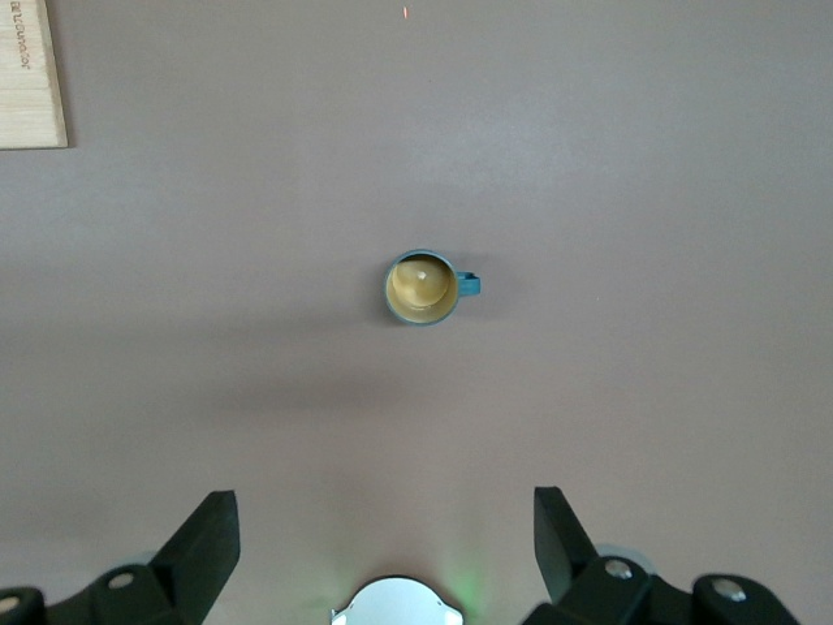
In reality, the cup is 9.5 centimeters wide.
